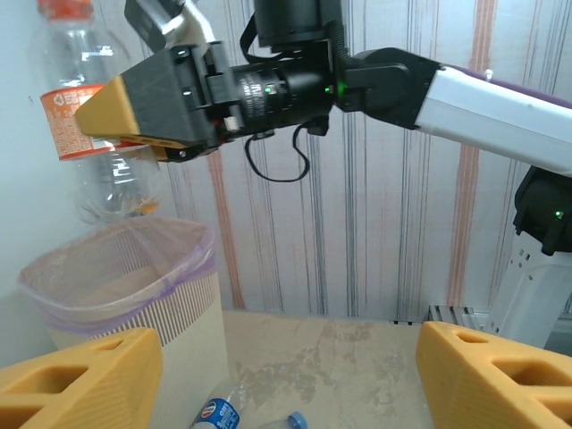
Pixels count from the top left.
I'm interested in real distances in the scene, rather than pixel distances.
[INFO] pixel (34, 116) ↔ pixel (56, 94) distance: 61.4 cm
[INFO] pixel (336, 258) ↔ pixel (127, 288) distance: 44.9 cm
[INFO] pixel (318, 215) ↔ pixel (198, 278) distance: 34.6 cm
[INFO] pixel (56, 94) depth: 21.7 cm
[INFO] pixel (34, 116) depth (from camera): 69.9 cm
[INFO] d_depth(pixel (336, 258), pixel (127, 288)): 14.4 cm
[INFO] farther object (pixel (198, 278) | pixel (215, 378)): pixel (215, 378)
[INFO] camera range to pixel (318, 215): 77.9 cm
